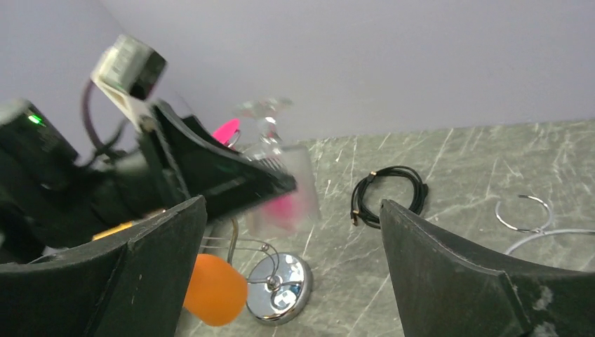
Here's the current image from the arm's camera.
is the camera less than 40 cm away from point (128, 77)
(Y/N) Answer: Y
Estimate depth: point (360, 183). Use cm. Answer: 70.4
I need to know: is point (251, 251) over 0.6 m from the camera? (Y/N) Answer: Y
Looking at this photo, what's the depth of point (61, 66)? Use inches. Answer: 28.8
